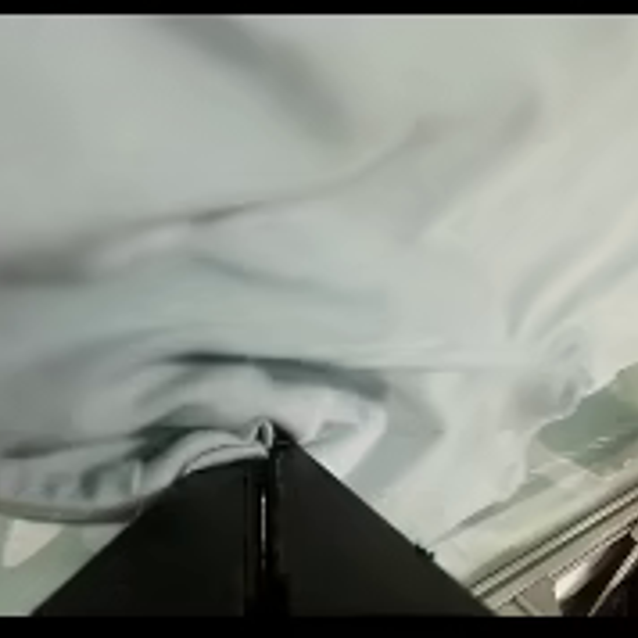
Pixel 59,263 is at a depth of 136 mm.
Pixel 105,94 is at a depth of 123 mm.
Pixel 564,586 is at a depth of 559 mm.
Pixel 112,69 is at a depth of 122 mm.
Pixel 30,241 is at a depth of 130 mm.
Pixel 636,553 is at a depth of 579 mm.
